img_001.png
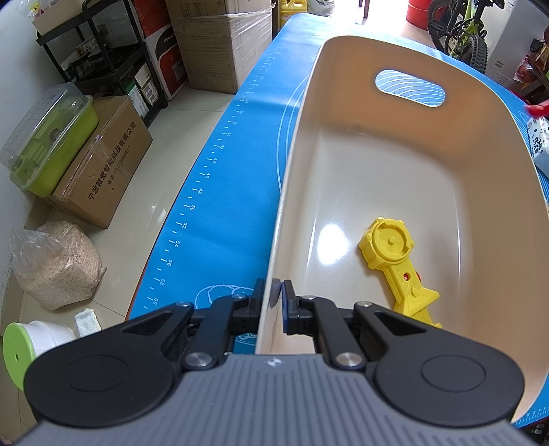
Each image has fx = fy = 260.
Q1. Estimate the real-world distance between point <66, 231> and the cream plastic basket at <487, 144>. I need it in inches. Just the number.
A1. 37.1

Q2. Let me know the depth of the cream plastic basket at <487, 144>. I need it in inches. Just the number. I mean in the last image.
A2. 7.5

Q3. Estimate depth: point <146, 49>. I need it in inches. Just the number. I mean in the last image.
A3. 26.9

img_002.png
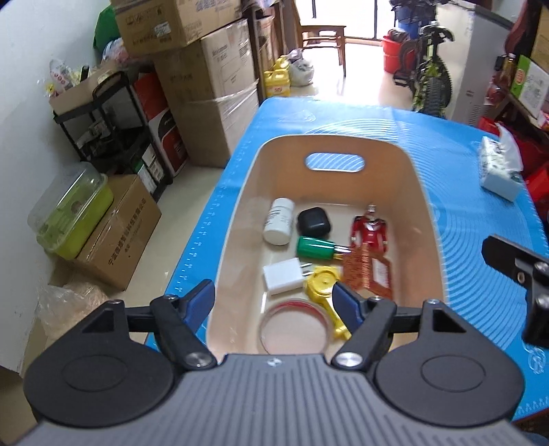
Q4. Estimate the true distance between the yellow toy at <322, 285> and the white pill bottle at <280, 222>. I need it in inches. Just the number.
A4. 4.1

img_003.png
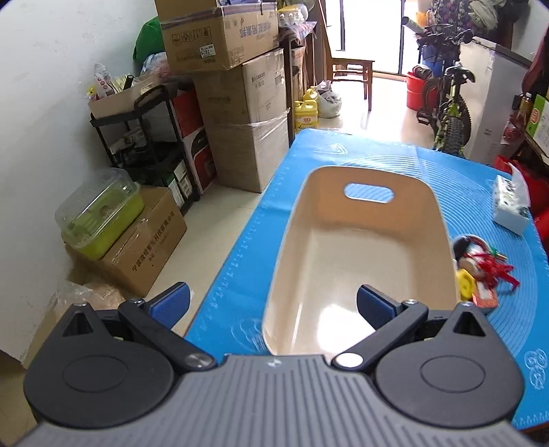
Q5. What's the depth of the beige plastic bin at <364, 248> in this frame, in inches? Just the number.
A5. 16.4

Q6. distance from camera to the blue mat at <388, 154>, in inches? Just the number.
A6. 23.8

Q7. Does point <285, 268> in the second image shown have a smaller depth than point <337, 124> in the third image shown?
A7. yes

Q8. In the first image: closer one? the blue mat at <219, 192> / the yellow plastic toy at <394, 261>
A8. yellow plastic toy

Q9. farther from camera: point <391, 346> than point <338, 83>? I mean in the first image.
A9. no

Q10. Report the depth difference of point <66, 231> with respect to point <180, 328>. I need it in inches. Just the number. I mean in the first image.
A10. 20.0

